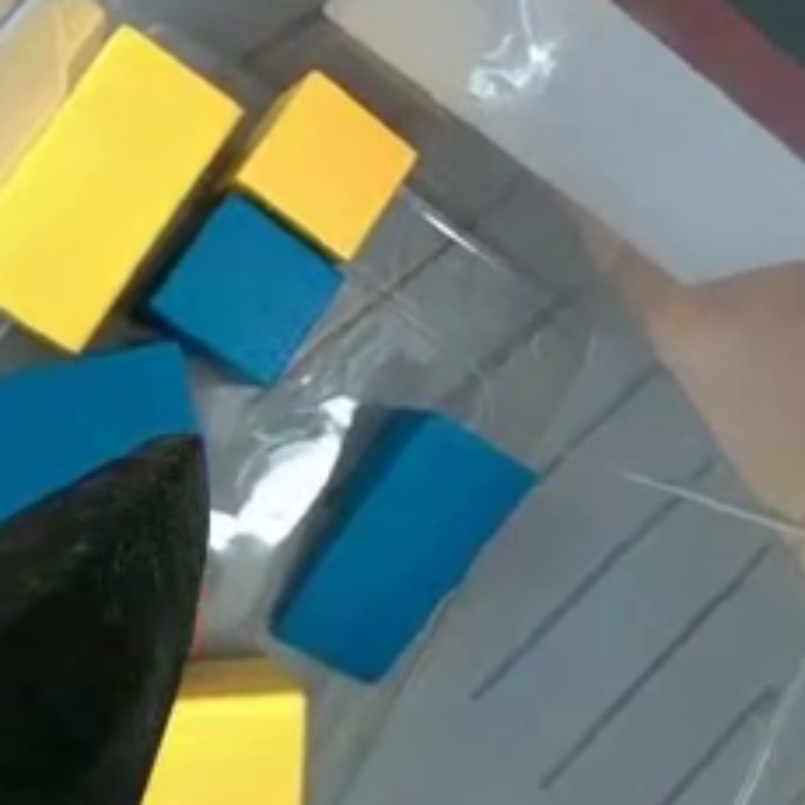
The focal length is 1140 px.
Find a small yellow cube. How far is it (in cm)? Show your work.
Position in the image: (330, 159)
Edge pixels: (268, 120), (383, 206)
Apparent size = sqrt((383 - 268)**2 + (206 - 120)**2) = 144 px
True size ~ 3.2 cm
Depth = focal length * true size / apparent size = 1140 * 3.2 / 144 = 25.3 cm
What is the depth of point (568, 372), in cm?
31.2
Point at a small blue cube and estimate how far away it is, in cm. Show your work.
Position in the image: (250, 281)
Edge pixels: (203, 351), (293, 231)
Apparent size = sqrt((293 - 203)**2 + (351 - 231)**2) = 150 px
True size ~ 3.3 cm
Depth = focal length * true size / apparent size = 1140 * 3.3 / 150 = 25.1 cm
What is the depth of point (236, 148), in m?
0.27
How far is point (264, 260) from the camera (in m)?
0.25
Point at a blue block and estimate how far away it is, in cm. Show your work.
Position in the image: (439, 488)
Edge pixels: (319, 660), (470, 433)
Apparent size = sqrt((470 - 319)**2 + (660 - 433)**2) = 273 px
True size ~ 6.5 cm
Depth = focal length * true size / apparent size = 1140 * 6.5 / 273 = 27.1 cm
